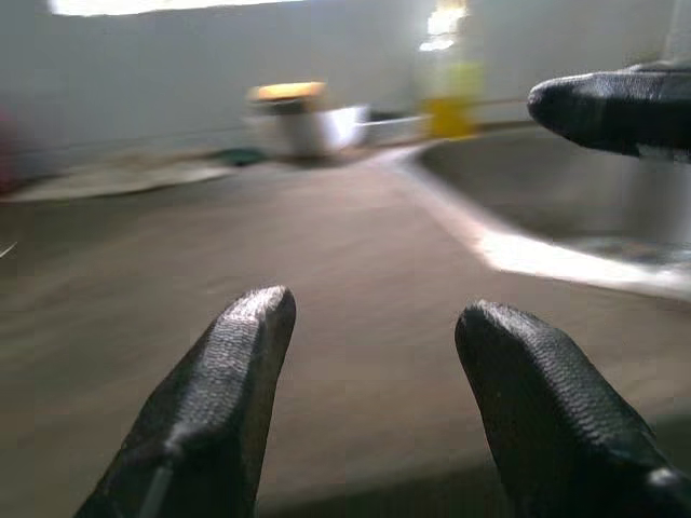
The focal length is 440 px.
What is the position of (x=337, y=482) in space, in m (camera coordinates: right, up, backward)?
(-0.002, -0.068, -0.133)

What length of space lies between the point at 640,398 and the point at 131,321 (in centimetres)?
23.8

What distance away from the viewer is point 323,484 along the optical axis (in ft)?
0.44

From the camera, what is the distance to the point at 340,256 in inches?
11.47

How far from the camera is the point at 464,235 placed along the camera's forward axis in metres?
0.30

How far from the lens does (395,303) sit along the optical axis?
0.23 metres

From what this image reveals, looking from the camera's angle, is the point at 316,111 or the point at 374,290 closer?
the point at 374,290

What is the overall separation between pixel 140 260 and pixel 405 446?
0.26 m

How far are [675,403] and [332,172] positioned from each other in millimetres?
430

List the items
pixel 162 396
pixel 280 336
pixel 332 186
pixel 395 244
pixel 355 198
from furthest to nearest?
pixel 332 186 > pixel 355 198 > pixel 395 244 > pixel 280 336 > pixel 162 396

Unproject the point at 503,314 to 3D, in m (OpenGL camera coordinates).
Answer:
(0.033, -0.011, -0.090)

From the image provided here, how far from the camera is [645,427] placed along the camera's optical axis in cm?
6.1

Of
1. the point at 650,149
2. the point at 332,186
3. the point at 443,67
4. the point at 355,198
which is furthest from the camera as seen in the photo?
the point at 443,67

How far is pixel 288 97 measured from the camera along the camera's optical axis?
1.629 ft

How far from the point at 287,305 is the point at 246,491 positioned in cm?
4.0

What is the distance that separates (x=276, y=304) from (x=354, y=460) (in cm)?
7.5

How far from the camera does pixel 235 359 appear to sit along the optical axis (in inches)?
2.70

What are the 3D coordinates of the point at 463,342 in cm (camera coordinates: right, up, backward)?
(2.8, -2.0, -10.3)

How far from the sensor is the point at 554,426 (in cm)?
6.4

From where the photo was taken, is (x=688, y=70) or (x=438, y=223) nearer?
(x=688, y=70)

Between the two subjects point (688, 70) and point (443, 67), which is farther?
point (443, 67)

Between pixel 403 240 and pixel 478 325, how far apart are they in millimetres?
213

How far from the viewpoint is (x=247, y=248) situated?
324 mm
